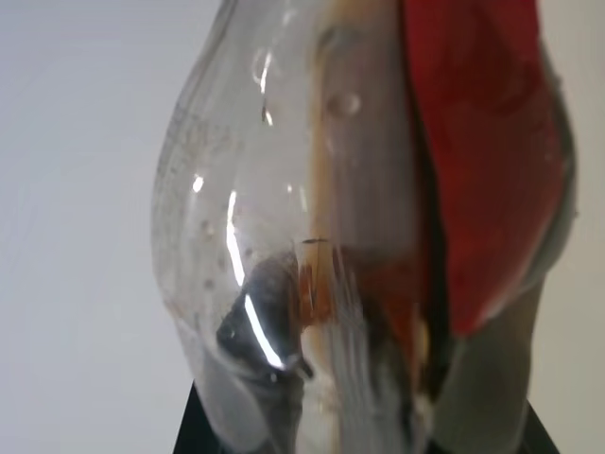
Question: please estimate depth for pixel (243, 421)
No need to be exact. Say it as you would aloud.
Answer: three inches

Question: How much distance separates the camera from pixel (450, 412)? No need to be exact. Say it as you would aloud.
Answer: three inches

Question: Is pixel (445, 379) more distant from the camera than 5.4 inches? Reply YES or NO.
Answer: NO

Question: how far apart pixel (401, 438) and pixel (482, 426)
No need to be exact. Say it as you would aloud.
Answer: one inch

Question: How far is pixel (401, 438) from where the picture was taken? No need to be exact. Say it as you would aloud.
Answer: three inches

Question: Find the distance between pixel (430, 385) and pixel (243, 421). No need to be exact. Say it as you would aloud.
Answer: two inches

